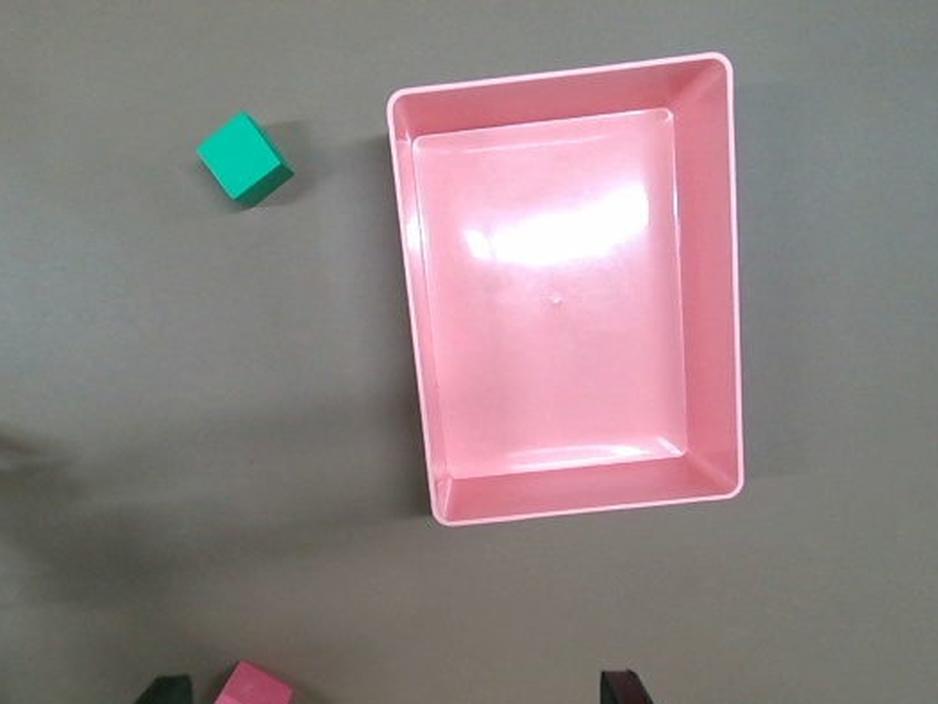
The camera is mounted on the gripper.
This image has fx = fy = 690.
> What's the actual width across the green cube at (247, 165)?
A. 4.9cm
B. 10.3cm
A
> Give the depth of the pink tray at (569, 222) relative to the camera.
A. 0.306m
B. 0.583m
B
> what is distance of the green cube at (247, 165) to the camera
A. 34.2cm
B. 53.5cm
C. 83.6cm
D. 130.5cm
B
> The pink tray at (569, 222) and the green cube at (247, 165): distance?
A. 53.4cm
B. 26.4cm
B
